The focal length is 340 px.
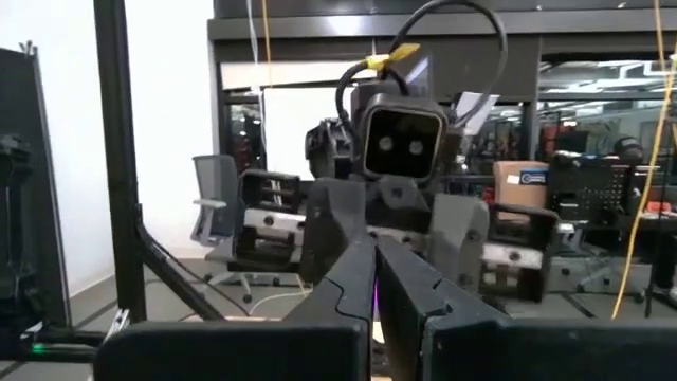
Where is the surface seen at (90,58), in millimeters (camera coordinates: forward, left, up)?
(2511, 1898, 978)

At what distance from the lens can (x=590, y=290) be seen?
289.4 cm

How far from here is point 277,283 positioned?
3086 millimetres

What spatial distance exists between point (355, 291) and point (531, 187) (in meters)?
2.319

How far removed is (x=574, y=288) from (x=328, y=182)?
3490 millimetres

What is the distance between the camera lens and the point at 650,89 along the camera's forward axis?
3298 mm

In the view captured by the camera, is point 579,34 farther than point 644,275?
Yes

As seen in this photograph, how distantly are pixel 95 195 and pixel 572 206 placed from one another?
336.0 cm

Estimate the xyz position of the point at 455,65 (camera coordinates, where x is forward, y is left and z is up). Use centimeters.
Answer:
(334.2, -108.5, 122.9)

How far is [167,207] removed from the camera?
10.551 feet

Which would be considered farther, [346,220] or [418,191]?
[418,191]

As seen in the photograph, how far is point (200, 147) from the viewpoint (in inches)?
137.40

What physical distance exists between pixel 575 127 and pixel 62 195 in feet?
14.577

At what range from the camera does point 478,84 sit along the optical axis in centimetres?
335.7

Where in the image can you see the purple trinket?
(376, 303)

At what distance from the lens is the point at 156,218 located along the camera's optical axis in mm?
3132

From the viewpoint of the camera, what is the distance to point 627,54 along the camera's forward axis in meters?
3.296

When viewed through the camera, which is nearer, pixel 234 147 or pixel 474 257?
pixel 474 257
